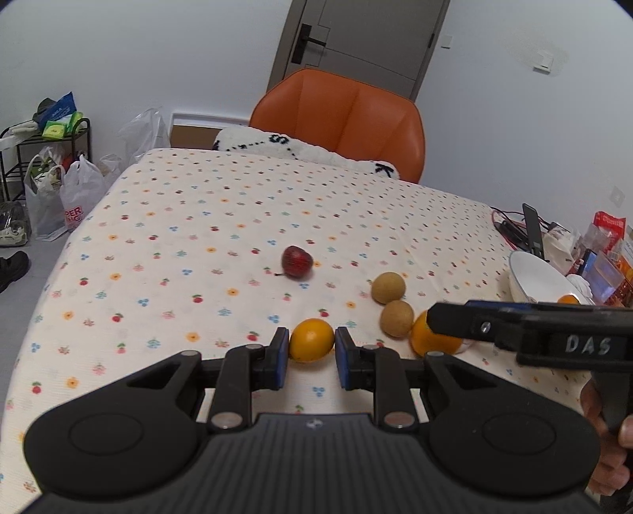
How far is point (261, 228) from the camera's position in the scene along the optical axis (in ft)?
0.890

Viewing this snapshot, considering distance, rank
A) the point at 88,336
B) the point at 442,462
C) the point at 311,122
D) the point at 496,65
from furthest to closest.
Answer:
the point at 496,65, the point at 311,122, the point at 88,336, the point at 442,462

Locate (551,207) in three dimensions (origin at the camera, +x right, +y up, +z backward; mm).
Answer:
(875, 210, -807)

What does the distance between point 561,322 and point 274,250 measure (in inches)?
8.45

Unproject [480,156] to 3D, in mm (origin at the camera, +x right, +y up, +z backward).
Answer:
(766, 496, -1130)

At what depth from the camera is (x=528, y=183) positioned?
0.900m

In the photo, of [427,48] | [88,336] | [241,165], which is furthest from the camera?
[427,48]

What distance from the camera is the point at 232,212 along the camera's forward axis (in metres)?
0.280

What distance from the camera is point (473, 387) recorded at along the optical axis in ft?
0.247

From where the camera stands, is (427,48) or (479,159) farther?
(427,48)

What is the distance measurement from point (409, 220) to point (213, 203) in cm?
25.2

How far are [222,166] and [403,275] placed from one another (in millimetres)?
266

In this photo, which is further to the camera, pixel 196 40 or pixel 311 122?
pixel 196 40

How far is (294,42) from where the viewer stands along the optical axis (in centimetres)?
121.0

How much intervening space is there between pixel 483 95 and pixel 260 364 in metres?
1.524

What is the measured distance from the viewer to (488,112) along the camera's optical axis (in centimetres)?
105.5

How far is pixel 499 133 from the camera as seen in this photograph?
1012mm

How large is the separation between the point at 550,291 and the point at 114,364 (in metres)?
0.493

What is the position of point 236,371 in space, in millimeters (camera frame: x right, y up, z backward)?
(-24, -33, -85)

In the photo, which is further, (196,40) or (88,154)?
(88,154)

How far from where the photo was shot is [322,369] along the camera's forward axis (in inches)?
6.71

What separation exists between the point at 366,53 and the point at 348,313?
65.57 inches

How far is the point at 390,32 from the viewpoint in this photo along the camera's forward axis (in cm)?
124.3
